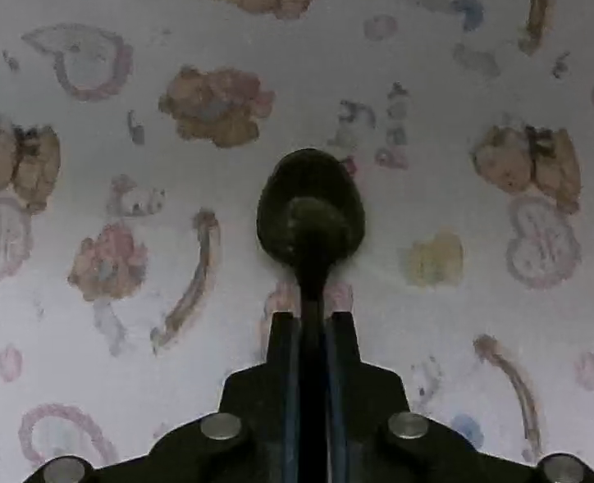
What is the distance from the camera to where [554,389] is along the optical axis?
12.5 cm

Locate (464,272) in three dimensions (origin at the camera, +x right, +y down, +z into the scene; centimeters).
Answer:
(4.7, 0.9, 13.7)

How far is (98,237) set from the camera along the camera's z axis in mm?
144

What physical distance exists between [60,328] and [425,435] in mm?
107

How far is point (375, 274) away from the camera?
0.138 metres

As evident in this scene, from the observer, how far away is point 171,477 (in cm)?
7.0

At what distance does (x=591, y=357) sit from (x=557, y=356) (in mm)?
12

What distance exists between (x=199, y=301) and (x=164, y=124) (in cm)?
5.7

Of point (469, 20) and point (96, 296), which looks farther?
point (96, 296)

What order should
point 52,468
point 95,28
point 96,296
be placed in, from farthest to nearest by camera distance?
point 96,296 > point 95,28 > point 52,468

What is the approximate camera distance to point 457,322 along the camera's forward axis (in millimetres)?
133

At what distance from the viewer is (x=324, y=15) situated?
11.6cm

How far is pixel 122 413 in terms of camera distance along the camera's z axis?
128mm

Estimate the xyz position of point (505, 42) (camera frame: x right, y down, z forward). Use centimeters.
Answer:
(5.7, -5.3, 12.1)

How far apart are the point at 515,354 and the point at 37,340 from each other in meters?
0.137

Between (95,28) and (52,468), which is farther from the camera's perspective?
(95,28)

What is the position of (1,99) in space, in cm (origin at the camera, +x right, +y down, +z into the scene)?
(-9.9, -4.5, 14.2)

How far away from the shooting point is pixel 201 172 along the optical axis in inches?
5.86

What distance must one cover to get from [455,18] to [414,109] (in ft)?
0.113

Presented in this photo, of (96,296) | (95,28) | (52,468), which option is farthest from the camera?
(96,296)

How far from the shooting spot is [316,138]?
149mm

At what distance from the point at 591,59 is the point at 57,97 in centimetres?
16.5

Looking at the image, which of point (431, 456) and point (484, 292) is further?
point (484, 292)
